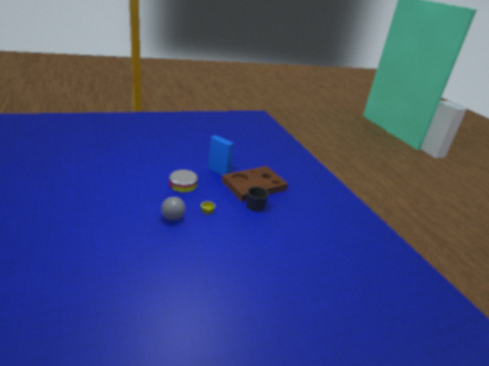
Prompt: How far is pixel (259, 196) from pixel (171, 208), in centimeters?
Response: 27.9 cm

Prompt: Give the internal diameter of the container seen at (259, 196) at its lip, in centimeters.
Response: 5.6 cm

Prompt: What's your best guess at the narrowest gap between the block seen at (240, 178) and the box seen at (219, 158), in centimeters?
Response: 2.1 cm

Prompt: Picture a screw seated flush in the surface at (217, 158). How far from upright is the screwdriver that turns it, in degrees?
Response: 90°

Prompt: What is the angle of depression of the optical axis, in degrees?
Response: 31°

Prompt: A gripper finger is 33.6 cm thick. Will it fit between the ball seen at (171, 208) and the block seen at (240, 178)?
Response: no

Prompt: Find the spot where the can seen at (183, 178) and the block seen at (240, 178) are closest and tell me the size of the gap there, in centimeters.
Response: 8.3 cm

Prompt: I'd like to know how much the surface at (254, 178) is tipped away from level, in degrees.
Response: 2°

